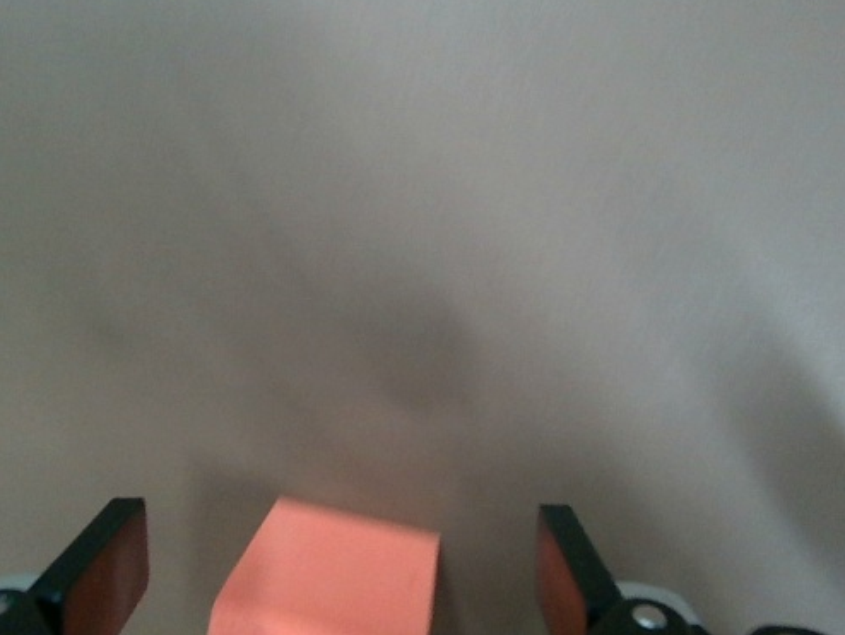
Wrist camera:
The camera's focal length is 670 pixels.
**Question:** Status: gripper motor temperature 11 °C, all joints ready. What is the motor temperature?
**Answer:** The gripper motor temperature is 11 °C.

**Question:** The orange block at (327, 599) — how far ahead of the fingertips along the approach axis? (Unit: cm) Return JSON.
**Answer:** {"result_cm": 2.2}

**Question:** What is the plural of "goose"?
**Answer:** Geese

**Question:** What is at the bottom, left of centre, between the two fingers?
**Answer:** It is an orange-pink block.

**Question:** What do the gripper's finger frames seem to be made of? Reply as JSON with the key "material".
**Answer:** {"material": "black plastic or metal"}

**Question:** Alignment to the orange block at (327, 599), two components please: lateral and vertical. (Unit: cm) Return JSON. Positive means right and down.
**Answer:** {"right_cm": -0.6, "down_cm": 2.9}

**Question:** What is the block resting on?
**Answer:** The block appears to be resting on a plain greyish surface.

